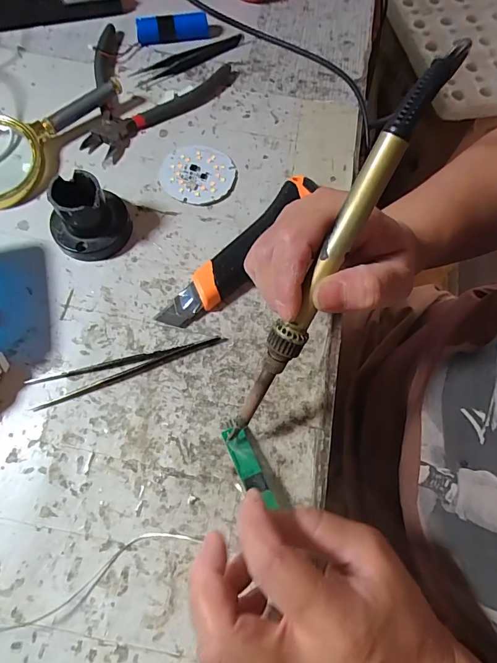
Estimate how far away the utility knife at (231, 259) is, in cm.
29.9
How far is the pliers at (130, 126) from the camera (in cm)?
35.9
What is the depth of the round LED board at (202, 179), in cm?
33.3
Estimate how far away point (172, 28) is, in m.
0.366
